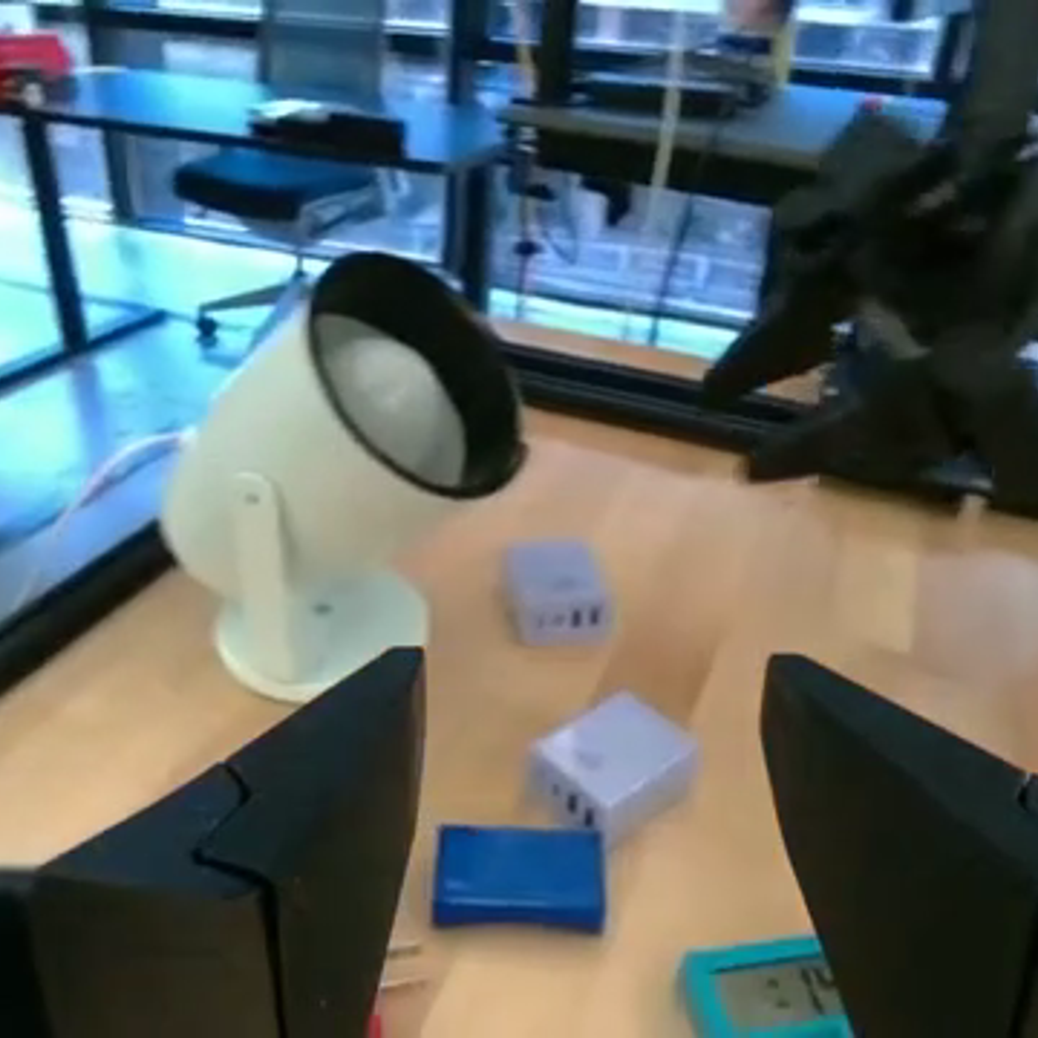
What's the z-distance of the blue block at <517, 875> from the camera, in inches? 13.2 in
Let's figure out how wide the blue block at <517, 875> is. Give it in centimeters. 3.4 cm
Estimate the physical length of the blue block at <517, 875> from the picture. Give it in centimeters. 6.0 cm
